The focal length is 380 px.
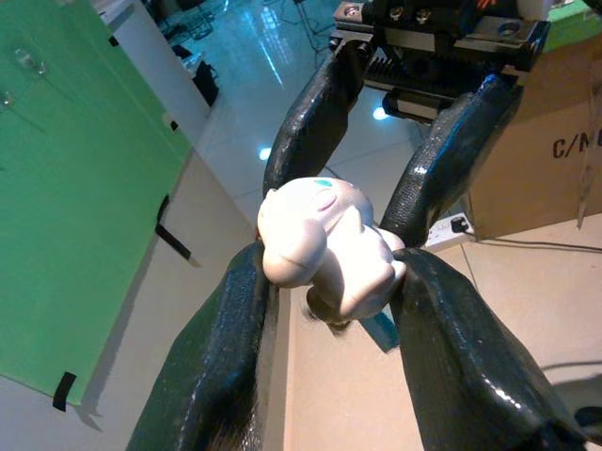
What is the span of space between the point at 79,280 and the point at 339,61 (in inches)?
19.15

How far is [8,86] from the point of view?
47.5cm

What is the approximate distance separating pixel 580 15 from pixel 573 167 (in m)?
0.364

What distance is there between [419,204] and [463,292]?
0.144 feet

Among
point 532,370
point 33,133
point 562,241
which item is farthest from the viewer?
point 562,241

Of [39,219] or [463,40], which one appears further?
[39,219]

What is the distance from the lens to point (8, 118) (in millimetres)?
464

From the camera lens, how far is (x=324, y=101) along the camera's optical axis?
14.2cm

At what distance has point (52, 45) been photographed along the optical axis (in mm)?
556

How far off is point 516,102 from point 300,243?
0.095m

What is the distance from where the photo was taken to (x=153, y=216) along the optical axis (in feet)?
2.220

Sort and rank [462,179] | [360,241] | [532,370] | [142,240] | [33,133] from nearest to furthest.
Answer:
[532,370], [360,241], [462,179], [33,133], [142,240]

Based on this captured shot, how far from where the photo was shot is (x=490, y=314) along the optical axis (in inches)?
2.72

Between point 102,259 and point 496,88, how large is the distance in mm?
555

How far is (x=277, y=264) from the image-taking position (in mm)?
79

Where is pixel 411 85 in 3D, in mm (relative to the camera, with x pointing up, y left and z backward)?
(55, -41, -147)

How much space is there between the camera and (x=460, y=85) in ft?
0.435

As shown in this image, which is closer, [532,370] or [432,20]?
[532,370]

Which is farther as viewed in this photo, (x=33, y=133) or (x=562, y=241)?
(x=562, y=241)

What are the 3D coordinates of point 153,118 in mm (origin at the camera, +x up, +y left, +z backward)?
(215, 299, -754)

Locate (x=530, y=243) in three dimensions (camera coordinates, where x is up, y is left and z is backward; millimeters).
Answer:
(-39, -536, -908)

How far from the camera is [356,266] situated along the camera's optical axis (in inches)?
3.36

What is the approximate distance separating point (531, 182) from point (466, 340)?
93.7 cm
